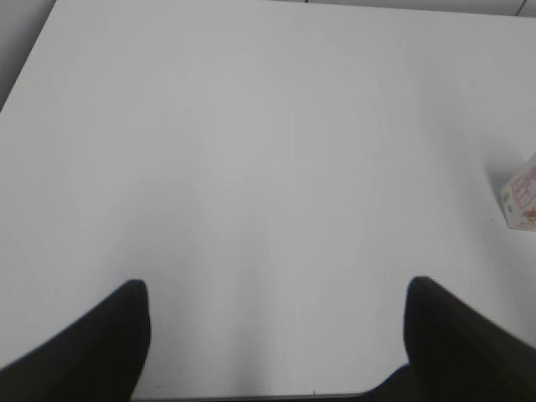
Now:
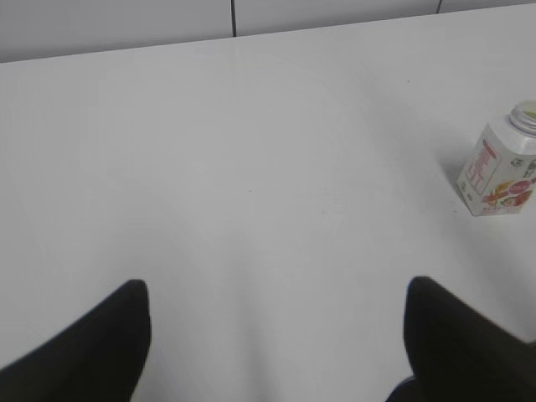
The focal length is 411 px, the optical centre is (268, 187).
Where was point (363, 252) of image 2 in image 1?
[394, 240]
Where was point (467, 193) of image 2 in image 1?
[508, 204]
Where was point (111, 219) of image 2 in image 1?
[163, 160]
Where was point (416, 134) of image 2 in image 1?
[470, 137]
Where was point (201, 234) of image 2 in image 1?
[243, 192]
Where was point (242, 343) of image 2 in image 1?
[266, 298]
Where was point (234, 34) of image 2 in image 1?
[306, 1]
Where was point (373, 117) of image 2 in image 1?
[429, 111]
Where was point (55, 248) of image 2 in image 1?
[109, 176]
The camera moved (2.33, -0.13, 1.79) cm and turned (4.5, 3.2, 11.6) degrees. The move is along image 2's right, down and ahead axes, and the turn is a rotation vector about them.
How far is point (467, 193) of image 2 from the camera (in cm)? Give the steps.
In image 1: (508, 204)
Lens distortion: small
Corrected for the turn = (508, 204) rotated by (-4.5, -3.2, -11.6) degrees = (480, 190)
Parallax in x = 480 − 467 = 13 px
Pixels from centre = 480 − 268 = 212 px
Depth = (focal length × move right − pixels from centre × move ahead) ÷ parallax = (411 × 2.33 − 212 × 1.79) ÷ 13 = (957.63 − 379.48) ÷ 13 = 578.15 ÷ 13 = 44.5 cm
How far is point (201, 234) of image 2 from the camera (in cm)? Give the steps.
In image 1: (243, 192)
Lens distortion: small
Corrected for the turn = (243, 192) rotated by (-4.5, -3.2, -11.6) degrees = (225, 232)
Parallax in x = 225 − 201 = 24 px
Pixels from centre = 225 − 268 = -43 px
Depth = (focal length × move right − pixels from centre × move ahead) ÷ parallax = (411 × 2.33 − (-43) × 1.79) ÷ 24 = (957.63 − (-76.97)) ÷ 24 = 1034.6 ÷ 24 = 43.1 cm
